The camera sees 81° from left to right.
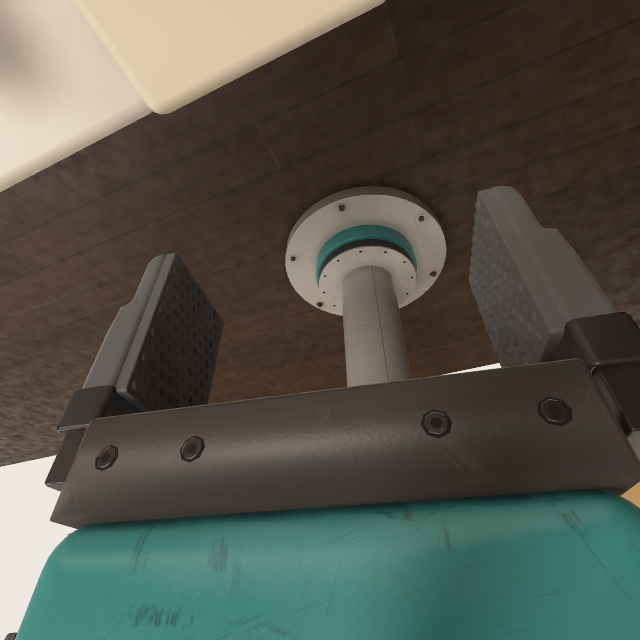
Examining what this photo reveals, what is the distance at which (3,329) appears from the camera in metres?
1.60

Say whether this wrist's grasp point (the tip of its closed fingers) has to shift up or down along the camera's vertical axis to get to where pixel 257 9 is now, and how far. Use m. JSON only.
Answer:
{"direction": "up", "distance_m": 0.113}

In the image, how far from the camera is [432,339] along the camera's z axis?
1678 millimetres

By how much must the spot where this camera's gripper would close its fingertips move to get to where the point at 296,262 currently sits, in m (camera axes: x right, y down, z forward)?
(-0.083, -0.176, 1.136)

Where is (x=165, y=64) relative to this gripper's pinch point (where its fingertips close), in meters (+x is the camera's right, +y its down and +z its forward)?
(-0.075, -0.100, 0.043)

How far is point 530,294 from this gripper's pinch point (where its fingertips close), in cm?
6.6

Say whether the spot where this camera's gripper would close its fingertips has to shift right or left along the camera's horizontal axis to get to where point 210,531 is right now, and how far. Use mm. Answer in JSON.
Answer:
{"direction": "left", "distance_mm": 20}

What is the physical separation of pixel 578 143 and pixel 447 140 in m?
0.36

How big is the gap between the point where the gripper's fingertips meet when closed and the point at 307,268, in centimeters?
116.8

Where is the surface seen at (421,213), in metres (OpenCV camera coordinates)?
(0.304, -0.319, 1.122)

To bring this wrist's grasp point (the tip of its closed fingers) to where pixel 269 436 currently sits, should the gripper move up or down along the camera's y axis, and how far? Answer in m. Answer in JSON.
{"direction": "down", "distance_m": 0.039}

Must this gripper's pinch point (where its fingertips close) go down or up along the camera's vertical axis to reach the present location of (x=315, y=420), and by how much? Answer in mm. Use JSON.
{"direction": "down", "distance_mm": 36}

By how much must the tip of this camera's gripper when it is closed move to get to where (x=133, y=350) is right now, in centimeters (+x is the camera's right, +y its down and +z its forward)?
(-5.2, 2.6, -3.1)

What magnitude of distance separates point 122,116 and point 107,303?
1.42 m

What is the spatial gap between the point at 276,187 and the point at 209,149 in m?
0.20

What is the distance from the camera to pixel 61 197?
112.3 centimetres

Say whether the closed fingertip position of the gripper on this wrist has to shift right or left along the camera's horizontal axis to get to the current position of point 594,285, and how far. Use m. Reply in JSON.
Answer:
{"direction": "right", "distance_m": 0.054}

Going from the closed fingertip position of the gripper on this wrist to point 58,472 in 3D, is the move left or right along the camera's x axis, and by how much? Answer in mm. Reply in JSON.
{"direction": "left", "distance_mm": 59}

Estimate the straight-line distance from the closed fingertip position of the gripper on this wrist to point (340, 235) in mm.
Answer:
1058

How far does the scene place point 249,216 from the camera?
117.9 cm
